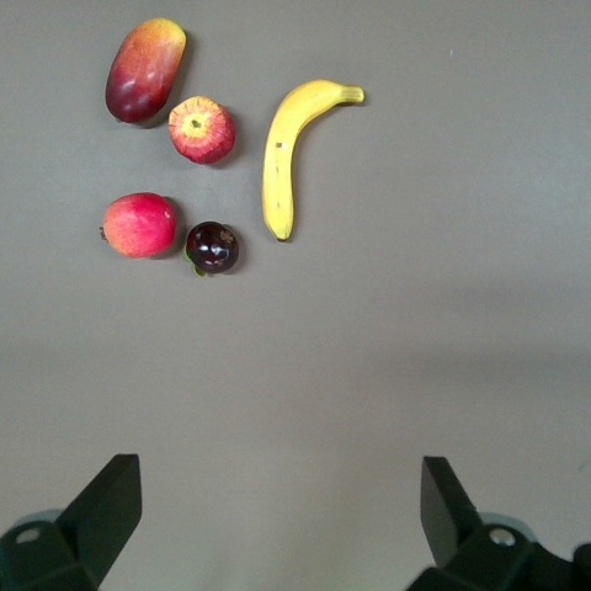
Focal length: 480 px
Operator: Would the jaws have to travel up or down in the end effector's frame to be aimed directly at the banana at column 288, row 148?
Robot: Up
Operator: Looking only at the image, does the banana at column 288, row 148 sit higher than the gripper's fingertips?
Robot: Yes
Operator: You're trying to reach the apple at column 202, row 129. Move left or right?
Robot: Left
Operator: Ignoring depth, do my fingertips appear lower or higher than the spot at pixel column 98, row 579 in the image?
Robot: Higher
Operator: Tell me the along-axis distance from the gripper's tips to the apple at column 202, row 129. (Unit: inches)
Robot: Roughly 14 in
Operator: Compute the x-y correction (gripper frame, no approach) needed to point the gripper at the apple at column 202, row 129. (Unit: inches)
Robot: Left: 4 in, up: 8 in
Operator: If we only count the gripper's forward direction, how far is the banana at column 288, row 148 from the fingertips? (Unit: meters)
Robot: Roughly 0.38 m
